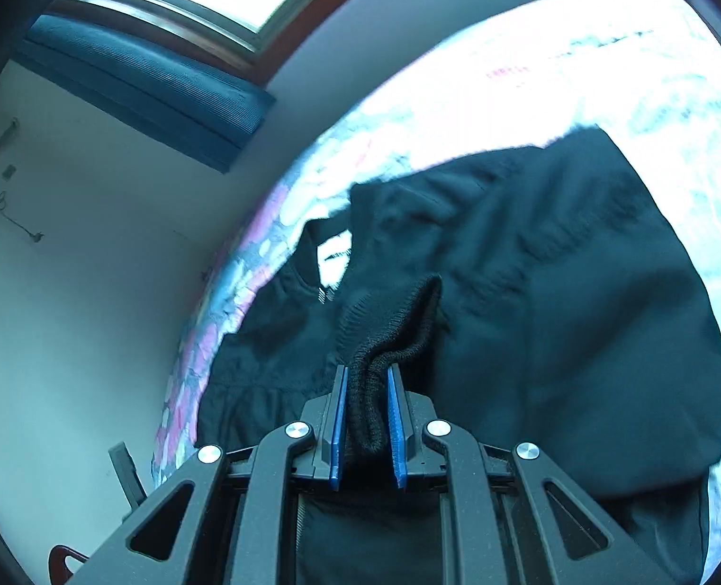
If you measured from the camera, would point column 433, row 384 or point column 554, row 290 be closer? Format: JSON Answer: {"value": "point column 554, row 290"}
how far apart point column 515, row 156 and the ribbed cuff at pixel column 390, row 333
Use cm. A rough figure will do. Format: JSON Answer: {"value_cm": 16}
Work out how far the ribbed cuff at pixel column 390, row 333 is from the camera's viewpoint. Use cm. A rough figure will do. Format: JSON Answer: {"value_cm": 14}
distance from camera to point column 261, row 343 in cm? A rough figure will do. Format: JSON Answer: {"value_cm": 33}
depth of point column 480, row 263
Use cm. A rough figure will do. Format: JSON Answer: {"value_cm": 17}
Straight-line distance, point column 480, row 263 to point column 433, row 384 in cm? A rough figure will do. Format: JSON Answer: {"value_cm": 8}
